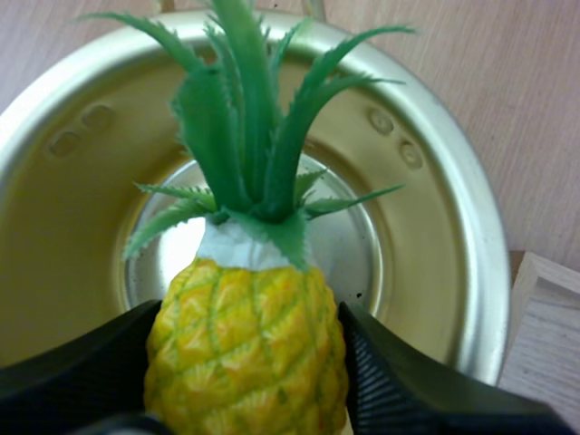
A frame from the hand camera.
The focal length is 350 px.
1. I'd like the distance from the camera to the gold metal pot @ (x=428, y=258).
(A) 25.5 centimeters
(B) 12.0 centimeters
B
